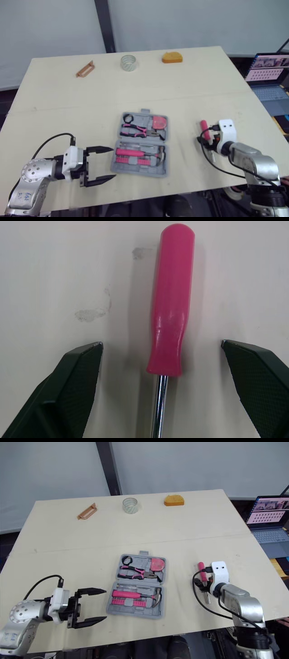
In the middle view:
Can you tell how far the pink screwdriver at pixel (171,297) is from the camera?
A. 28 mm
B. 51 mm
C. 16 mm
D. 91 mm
D
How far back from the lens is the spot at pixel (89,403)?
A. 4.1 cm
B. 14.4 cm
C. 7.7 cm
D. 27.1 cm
C
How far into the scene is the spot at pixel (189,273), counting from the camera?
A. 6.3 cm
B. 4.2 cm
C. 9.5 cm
C
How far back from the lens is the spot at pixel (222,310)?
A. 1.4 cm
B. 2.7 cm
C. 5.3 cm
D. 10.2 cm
D
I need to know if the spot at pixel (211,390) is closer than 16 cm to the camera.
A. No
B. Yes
B
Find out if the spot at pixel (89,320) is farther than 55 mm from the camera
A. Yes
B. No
A
